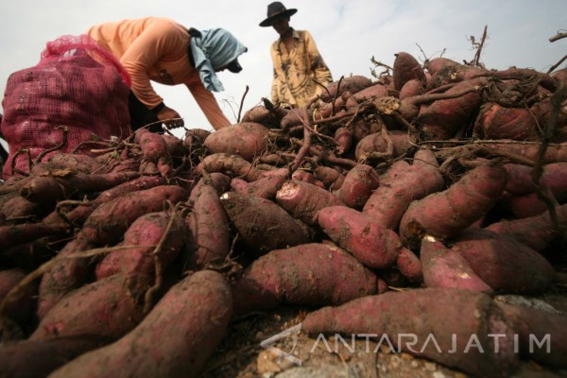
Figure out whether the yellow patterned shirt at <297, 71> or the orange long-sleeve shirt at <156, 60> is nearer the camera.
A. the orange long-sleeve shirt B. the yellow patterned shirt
A
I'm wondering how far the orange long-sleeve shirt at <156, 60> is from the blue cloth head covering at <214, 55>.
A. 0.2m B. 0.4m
B
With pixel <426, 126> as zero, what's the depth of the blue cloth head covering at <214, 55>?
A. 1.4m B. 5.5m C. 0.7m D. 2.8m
C
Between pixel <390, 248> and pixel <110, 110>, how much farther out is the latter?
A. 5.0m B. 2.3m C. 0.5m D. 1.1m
C
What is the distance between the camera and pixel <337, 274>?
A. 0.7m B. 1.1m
A
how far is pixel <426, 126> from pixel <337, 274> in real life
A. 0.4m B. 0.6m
B
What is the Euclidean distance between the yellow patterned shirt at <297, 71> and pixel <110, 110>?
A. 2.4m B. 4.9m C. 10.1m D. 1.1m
D
